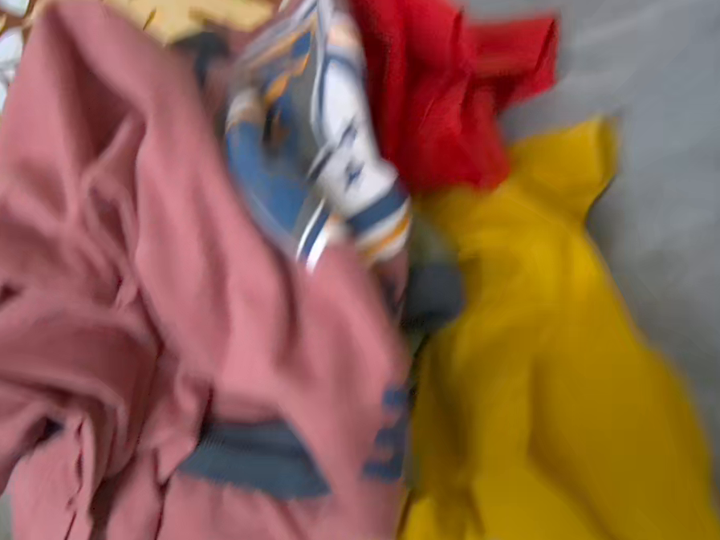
what is distance of the surface at (11, 369) to the camera
Answer in mm.
164
what is distance of the surface at (591, 141) to the camera
Answer in mm.
227
what is distance of the surface at (99, 9) to the camera
Answer in mm.
186
what is distance of the surface at (298, 412) to the camera
Answer in mm.
148
what is distance of the surface at (109, 47) to the camera
Answer in mm.
179
what is distance of the surface at (672, 539) to the camera
Answer in mm.
145
